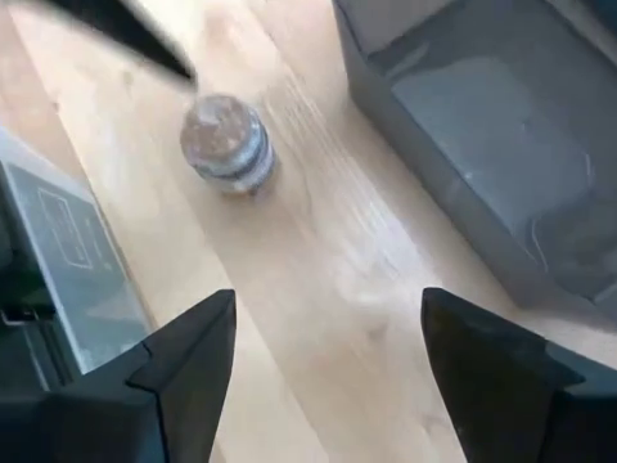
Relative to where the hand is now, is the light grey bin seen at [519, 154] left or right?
Easy: right.
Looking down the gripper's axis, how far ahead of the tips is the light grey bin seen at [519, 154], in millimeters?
124 mm in the pointing direction.
